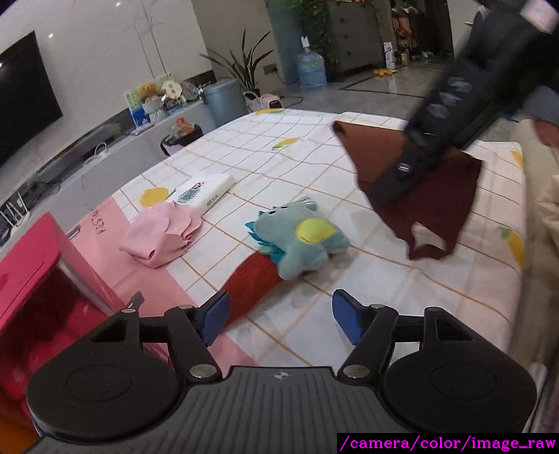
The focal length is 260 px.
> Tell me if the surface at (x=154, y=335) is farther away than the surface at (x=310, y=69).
no
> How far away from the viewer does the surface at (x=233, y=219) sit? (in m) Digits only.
0.26
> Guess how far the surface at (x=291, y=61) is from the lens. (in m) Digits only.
2.22
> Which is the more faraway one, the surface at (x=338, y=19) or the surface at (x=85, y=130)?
surface at (x=338, y=19)
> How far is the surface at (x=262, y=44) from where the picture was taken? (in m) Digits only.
1.94
